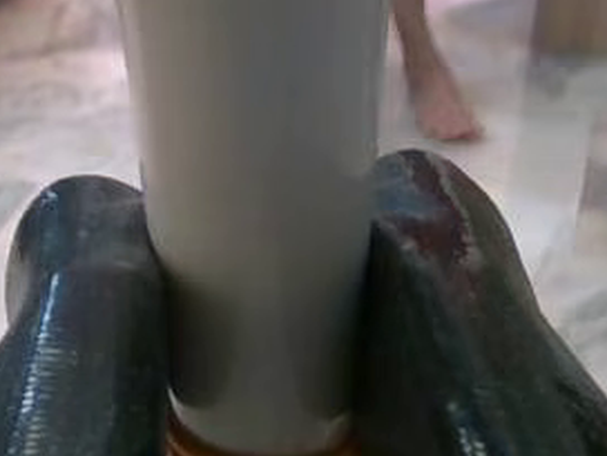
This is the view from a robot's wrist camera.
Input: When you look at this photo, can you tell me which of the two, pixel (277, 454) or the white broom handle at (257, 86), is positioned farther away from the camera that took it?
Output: pixel (277, 454)
